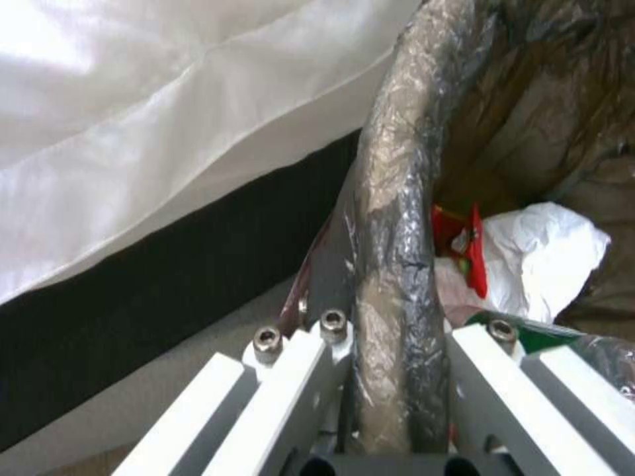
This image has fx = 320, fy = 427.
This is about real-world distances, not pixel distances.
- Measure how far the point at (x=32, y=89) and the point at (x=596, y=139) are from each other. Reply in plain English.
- Measured point to point, the point at (x=32, y=89) and the point at (x=596, y=139) are 29.9 cm apart.
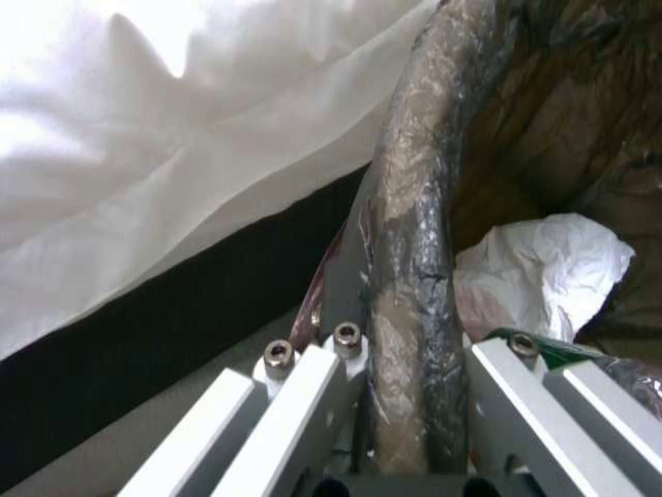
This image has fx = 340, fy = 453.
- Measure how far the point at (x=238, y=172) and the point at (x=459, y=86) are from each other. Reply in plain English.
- Measured point to point, the point at (x=238, y=172) and the point at (x=459, y=86) are 13.5 cm apart.
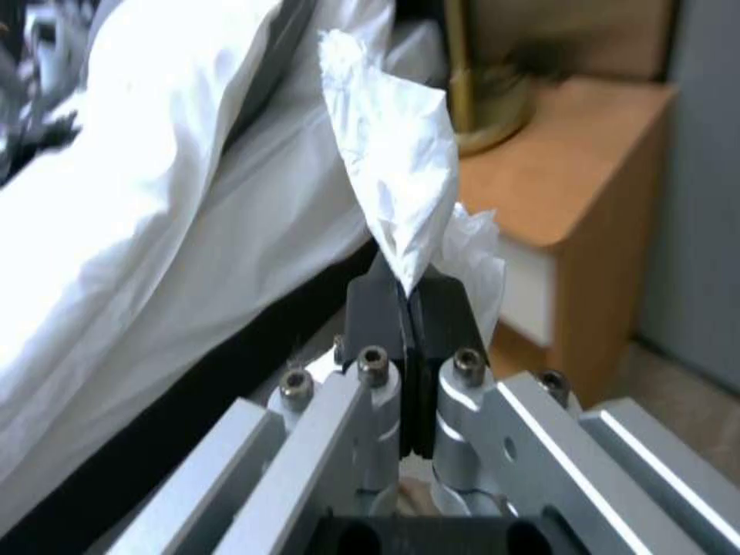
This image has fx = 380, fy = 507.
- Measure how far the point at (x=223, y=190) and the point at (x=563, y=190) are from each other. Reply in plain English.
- Measured point to point, the point at (x=223, y=190) and the point at (x=563, y=190) are 51.0 cm apart.
